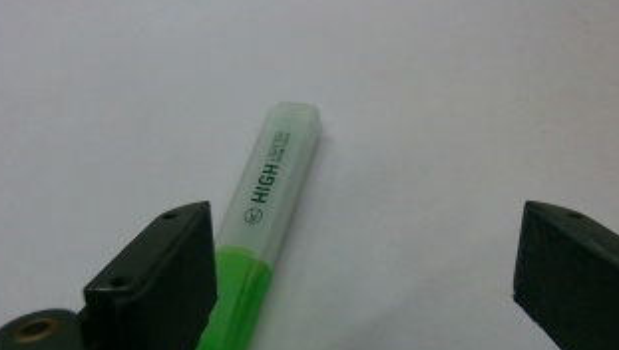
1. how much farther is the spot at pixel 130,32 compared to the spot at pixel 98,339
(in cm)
21.9 cm
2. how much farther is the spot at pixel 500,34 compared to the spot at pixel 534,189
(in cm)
6.8 cm
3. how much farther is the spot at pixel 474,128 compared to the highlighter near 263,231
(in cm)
3.7 cm
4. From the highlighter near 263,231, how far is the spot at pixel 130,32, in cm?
18.7 cm
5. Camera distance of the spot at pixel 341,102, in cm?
22.7 cm
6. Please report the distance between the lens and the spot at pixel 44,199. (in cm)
20.5 cm
